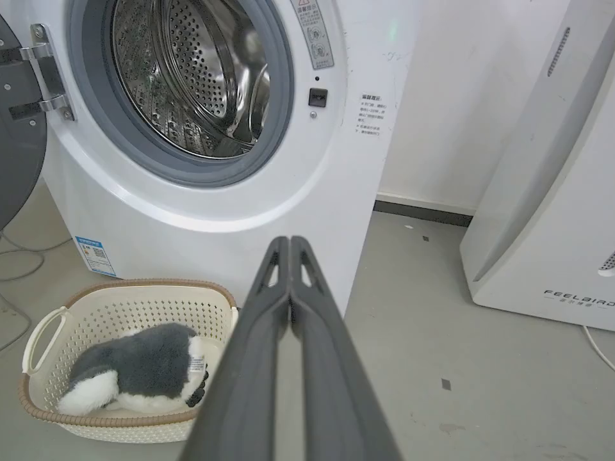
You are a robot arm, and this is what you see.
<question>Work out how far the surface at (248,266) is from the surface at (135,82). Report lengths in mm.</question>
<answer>398 mm</answer>
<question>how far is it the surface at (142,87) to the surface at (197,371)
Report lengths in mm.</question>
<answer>531 mm</answer>
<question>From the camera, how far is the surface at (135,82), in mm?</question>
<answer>552 mm</answer>
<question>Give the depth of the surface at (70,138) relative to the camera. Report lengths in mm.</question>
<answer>496 mm</answer>
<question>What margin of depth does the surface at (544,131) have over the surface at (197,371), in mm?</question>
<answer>87 mm</answer>
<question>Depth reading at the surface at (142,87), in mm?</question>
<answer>583 mm</answer>
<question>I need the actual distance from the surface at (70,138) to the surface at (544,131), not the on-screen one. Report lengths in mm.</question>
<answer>815 mm</answer>
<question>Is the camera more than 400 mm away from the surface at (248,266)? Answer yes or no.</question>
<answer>Yes</answer>
